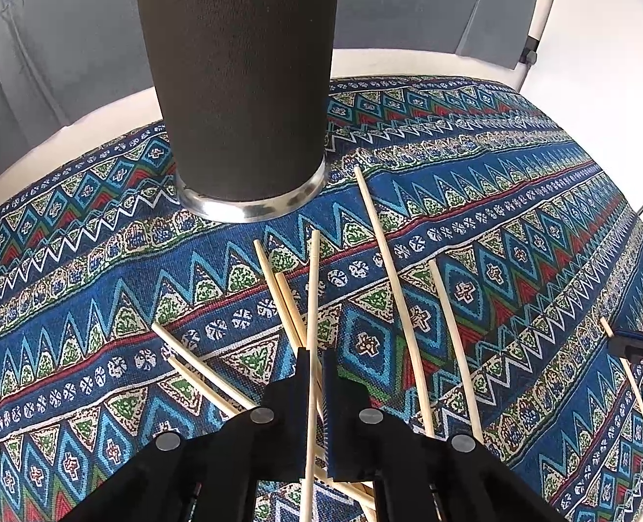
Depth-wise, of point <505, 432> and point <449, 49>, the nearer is point <505, 432>.
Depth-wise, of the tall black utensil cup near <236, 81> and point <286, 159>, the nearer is the tall black utensil cup near <236, 81>.
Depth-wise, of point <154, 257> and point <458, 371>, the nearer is point <458, 371>.
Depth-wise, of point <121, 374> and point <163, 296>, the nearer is point <121, 374>.
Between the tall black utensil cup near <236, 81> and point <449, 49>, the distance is 564 millimetres.
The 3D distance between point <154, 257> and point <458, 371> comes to 191 millimetres.
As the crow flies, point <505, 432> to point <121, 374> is 212 millimetres.
